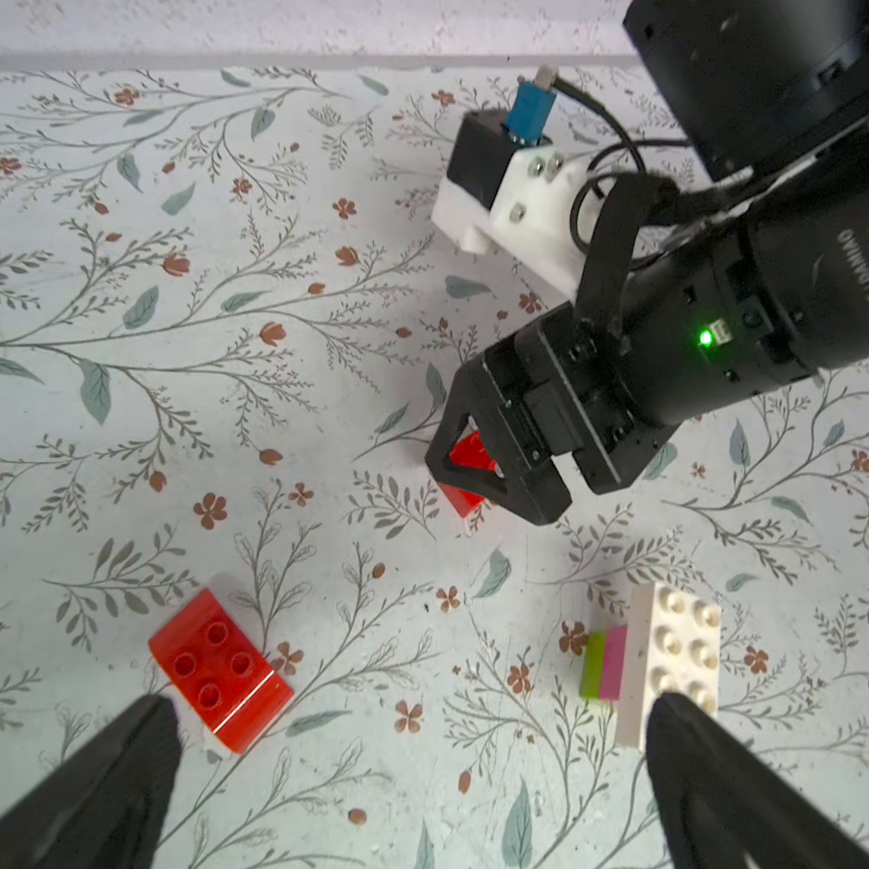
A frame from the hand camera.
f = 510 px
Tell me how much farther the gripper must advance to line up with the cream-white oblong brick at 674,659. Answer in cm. 8.8 cm.
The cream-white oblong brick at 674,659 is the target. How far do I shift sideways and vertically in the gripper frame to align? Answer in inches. 4.1 in to the right / 3.4 in down.
